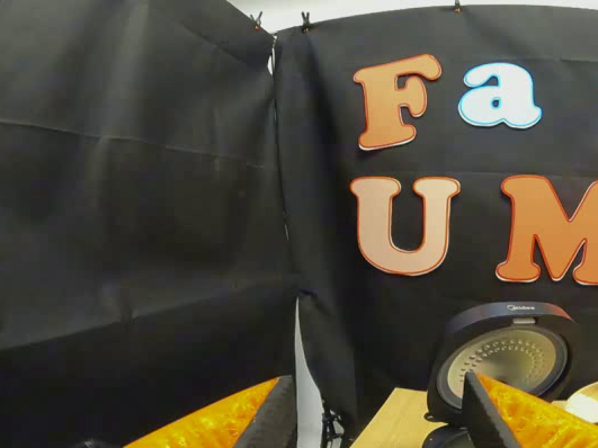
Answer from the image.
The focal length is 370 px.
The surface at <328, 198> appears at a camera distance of 112.6 cm.
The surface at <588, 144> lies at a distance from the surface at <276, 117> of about 97.5 cm.
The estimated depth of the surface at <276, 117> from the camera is 118.9 cm.
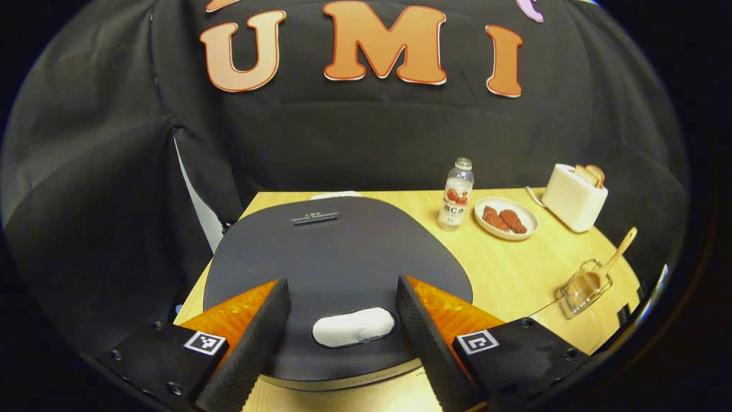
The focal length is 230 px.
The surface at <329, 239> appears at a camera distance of 21.4 cm.
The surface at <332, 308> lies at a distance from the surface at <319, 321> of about 1.5 cm.
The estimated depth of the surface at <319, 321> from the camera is 13.5 cm.
